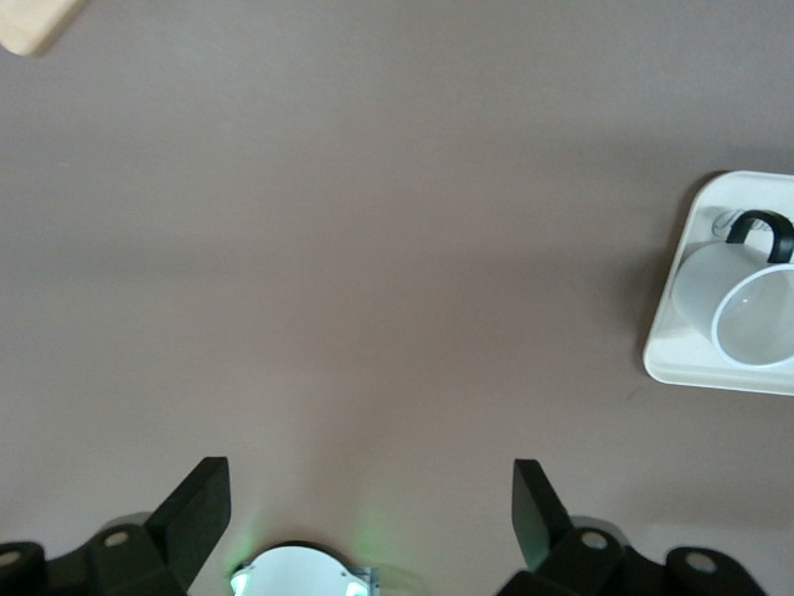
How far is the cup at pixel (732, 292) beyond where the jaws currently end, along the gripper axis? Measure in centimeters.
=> 22.6 cm
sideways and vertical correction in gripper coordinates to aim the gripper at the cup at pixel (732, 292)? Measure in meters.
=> Right 0.277 m, then up 0.051 m
